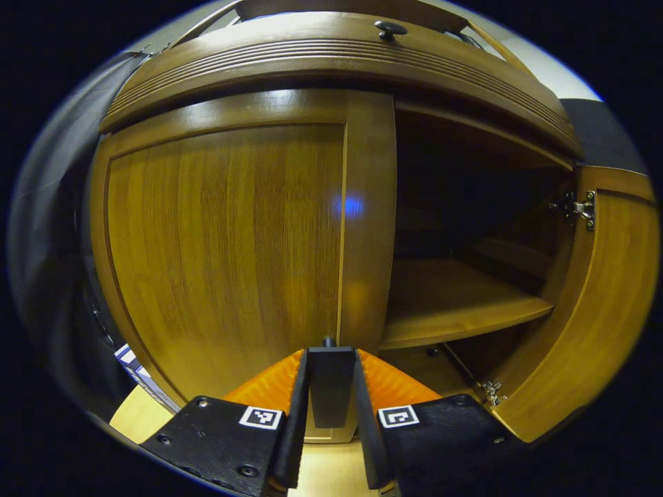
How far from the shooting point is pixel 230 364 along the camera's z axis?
0.170 metres

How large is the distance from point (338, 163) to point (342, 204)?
0.099 feet

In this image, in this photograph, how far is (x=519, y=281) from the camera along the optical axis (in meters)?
0.247

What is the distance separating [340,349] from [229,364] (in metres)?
0.126

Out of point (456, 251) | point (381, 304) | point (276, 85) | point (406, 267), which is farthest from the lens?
point (456, 251)

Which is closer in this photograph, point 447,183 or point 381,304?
point 381,304

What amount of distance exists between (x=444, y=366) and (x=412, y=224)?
0.386 metres

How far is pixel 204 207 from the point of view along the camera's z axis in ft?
0.428

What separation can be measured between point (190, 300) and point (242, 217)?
9.2cm

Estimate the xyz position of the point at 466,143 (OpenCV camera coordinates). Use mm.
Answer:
(148, -131, 184)

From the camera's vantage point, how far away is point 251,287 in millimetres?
149

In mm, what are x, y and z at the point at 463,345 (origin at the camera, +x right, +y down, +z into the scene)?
(304, 253, 397)

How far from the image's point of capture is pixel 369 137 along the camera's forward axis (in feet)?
0.401

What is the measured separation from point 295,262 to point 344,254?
0.033m

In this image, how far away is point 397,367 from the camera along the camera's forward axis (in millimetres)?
425

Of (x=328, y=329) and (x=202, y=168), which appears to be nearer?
(x=202, y=168)

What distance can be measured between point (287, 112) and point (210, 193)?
0.078 metres

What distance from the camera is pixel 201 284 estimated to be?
14.6 cm

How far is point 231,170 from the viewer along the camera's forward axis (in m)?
0.124

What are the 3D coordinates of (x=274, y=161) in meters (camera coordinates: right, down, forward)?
(-0.035, -0.061, 0.125)

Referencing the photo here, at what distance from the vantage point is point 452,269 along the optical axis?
1.138ft

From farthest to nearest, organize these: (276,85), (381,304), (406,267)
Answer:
(406,267), (381,304), (276,85)
